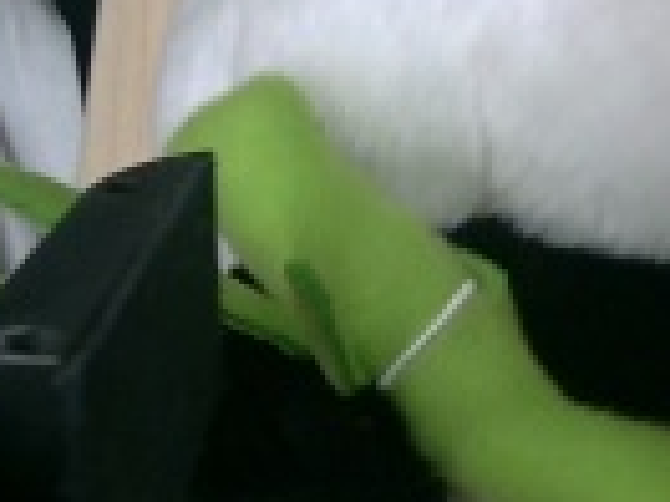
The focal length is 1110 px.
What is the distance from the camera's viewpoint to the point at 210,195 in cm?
9.5

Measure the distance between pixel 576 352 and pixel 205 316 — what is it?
5.5 cm

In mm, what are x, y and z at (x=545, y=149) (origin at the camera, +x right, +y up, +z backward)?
(26, 12, -132)

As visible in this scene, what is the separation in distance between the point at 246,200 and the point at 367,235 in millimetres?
15

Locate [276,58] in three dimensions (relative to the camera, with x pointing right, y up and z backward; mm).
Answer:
(-7, 25, -144)

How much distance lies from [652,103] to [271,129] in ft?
0.15

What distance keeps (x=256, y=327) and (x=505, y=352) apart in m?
0.03

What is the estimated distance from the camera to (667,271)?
13.6 centimetres

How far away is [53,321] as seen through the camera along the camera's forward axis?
7.2 centimetres

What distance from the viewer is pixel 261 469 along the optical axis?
4.90 inches

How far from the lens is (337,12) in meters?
0.14

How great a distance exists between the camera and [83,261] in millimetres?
80

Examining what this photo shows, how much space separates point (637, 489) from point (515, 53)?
2.01 inches

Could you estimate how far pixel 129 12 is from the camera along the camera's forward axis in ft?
0.89

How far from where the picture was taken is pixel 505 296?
130mm

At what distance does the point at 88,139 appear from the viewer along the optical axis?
0.27 meters

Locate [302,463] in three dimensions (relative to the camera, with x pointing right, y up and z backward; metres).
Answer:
(-0.003, -0.023, -0.123)

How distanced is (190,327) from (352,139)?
5.6 centimetres
